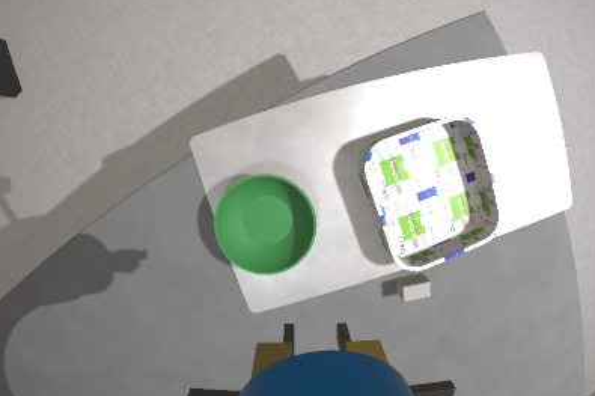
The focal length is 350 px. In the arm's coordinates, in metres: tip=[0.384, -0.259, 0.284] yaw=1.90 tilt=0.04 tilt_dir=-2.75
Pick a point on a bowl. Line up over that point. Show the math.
Bowl: pixel (265, 225)
Spot straight below the gripper: (304, 231)
Offset right in the picture ≈ -0.044 m
Offset up in the picture ≈ 0.004 m
Picture right, in the arm's axes = (cos(yaw), sin(yaw)) = (cos(1.90), sin(1.90)) = (-0.323, 0.946)
Picture up, in the arm's axes = (-sin(yaw), cos(yaw)) = (-0.946, -0.323)
Move = offset right × picture right + offset up × picture up = -0.044 × (-0.323, 0.946) + 0.004 × (-0.946, -0.323) = (0.010, -0.043) m
Goal = tip + move = (0.384, -0.259) + (0.010, -0.043) = (0.394, -0.302) m
Length of the move = √(0.010² + (-0.043)²) = 0.044 m
Already lined up (within 0.02 m)? 0.044 ≥ 0.02, so no
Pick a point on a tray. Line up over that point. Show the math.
Tray: pixel (431, 191)
Spot straight below the gripper: (304, 231)
Offset right in the picture ≈ 0.156 m
Offset up in the picture ≈ 0.045 m
Picture right, in the arm's axes = (cos(yaw), sin(yaw)) = (cos(1.90), sin(1.90)) = (-0.323, 0.946)
Picture up, in the arm's axes = (-sin(yaw), cos(yaw)) = (-0.946, -0.323)
Move = offset right × picture right + offset up × picture up = 0.156 × (-0.323, 0.946) + 0.045 × (-0.946, -0.323) = (-0.093, 0.133) m
Goal = tip + move = (0.384, -0.259) + (-0.093, 0.133) = (0.291, -0.126) m
Length of the move = √((-0.093)² + 0.133²) = 0.162 m
Already lined up (within 0.02 m)? 0.162 ≥ 0.02, so no
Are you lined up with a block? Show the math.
Block: pixel (413, 288)
Spot straight below the gripper: (304, 231)
Offset right in the picture ≈ 0.132 m
Offset up in the picture ≈ -0.068 m
Picture right, in the arm's axes = (cos(yaw), sin(yaw)) = (cos(1.90), sin(1.90)) = (-0.323, 0.946)
Picture up, in the arm's axes = (-sin(yaw), cos(yaw)) = (-0.946, -0.323)
Move = offset right × picture right + offset up × picture up = 0.132 × (-0.323, 0.946) + (-0.068) × (-0.946, -0.323) = (0.022, 0.147) m
Goal = tip + move = (0.384, -0.259) + (0.022, 0.147) = (0.406, -0.112) m
Length of the move = √(0.022² + 0.147²) = 0.149 m
Lined up (within 0.02 m)? 0.149 ≥ 0.02, so no
